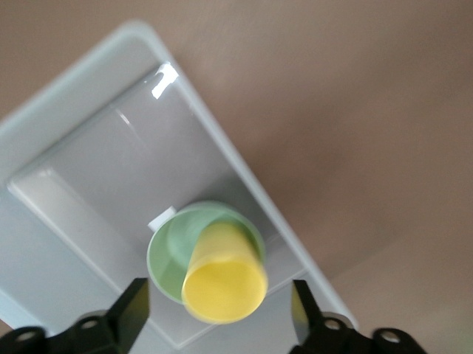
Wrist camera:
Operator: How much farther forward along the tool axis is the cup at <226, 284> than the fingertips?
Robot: 0.093 m forward.
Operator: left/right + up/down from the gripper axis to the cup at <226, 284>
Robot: 0.001 m left, then 0.041 m down.
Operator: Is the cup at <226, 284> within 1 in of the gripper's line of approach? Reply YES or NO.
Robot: NO
